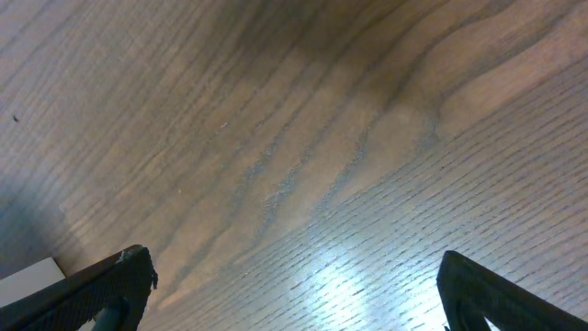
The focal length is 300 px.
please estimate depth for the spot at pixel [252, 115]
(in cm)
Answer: 17.4 cm.
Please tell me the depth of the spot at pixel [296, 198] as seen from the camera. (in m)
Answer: 0.176 m.
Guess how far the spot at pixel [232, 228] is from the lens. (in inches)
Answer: 7.5 in.
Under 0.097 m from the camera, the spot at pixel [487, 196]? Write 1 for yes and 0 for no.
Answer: 0
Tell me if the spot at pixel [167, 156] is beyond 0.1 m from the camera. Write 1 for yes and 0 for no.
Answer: 1
